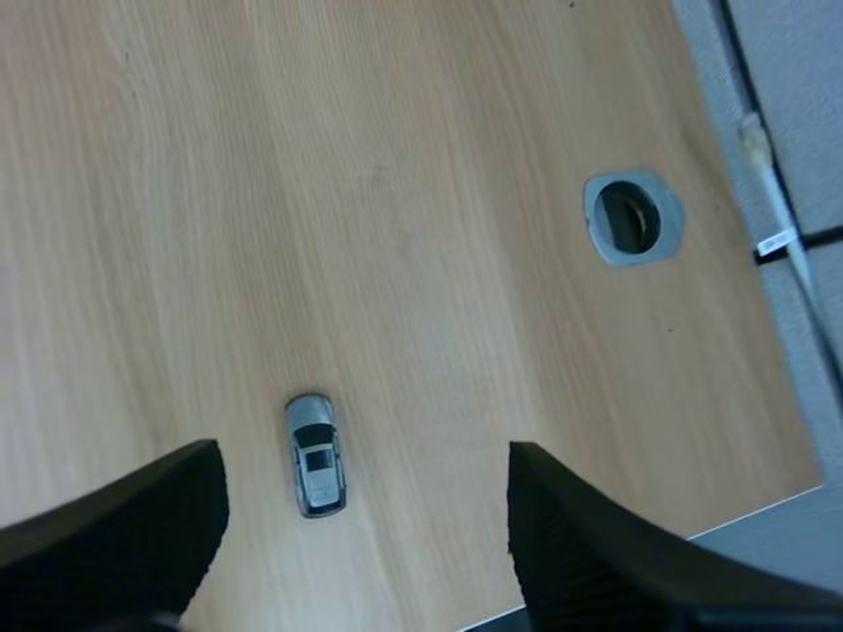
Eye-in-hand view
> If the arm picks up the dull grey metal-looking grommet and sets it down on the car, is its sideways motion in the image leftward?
yes
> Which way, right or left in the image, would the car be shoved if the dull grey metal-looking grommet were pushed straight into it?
left
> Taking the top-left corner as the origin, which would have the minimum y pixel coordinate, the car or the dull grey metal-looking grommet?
the dull grey metal-looking grommet
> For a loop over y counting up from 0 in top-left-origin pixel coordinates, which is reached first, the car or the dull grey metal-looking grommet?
the dull grey metal-looking grommet
